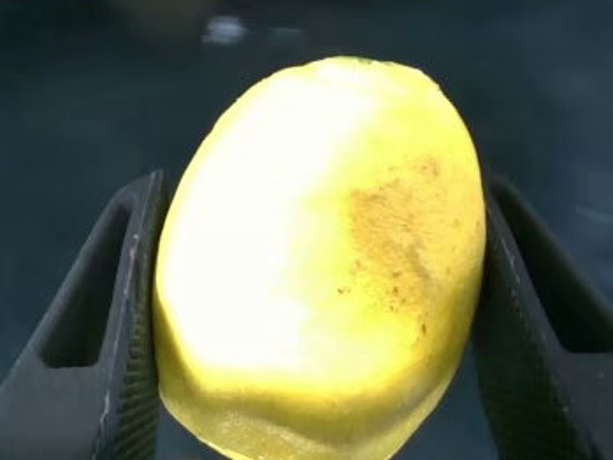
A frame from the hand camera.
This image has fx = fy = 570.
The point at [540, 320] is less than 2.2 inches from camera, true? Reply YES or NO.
NO.
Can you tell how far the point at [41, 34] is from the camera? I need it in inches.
5.0
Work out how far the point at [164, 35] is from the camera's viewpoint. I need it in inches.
5.2
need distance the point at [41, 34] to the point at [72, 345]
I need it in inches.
3.3
